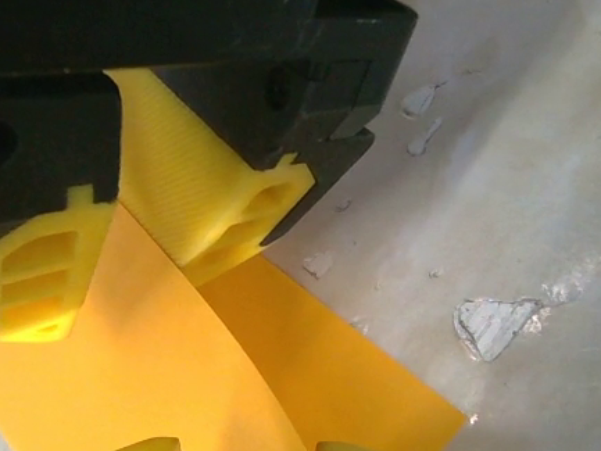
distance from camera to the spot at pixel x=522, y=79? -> Approximately 13.4 centimetres.
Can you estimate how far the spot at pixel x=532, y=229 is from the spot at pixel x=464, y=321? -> Approximately 2.5 centimetres.
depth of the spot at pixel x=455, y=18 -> Approximately 14.4 centimetres.
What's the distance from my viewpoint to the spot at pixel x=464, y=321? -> Approximately 12.5 centimetres.
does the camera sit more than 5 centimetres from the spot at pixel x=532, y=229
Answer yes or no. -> Yes.
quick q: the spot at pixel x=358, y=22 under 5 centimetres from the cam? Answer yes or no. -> No.
